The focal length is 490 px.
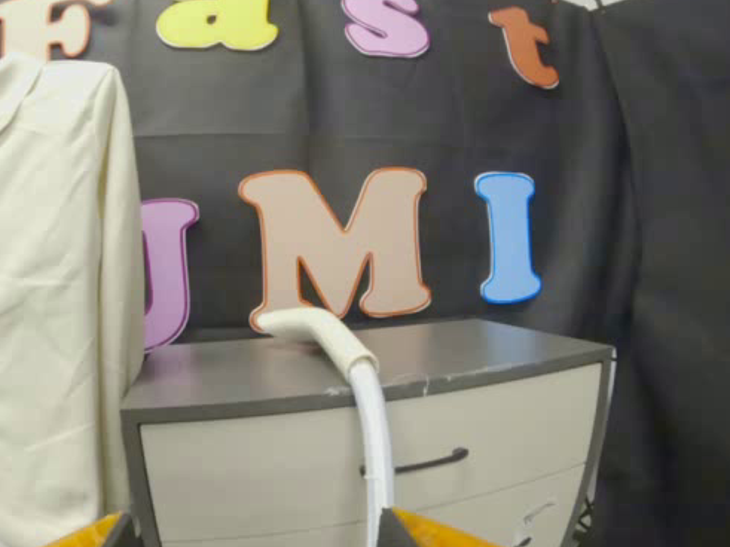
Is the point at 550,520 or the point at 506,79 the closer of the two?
the point at 550,520

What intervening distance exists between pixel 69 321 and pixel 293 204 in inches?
20.50

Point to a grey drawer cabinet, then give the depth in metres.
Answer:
[473, 443], 0.471 metres

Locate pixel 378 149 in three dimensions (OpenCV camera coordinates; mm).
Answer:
(33, -270, 904)

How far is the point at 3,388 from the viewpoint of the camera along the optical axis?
343mm

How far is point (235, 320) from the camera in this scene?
82.5 centimetres

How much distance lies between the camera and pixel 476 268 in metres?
0.986

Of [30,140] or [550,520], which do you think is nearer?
[30,140]

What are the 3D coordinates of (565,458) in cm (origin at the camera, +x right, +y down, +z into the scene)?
(25.8, 24.6, 52.2)

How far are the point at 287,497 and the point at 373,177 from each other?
2.190 feet

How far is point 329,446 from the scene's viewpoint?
416 mm

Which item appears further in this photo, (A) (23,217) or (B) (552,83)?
(B) (552,83)

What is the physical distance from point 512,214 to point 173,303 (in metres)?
0.714

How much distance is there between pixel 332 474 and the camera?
417 millimetres

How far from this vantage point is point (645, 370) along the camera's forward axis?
1.131m

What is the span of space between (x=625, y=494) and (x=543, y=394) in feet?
3.442

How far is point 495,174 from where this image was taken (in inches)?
39.14

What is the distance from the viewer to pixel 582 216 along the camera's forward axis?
1066mm
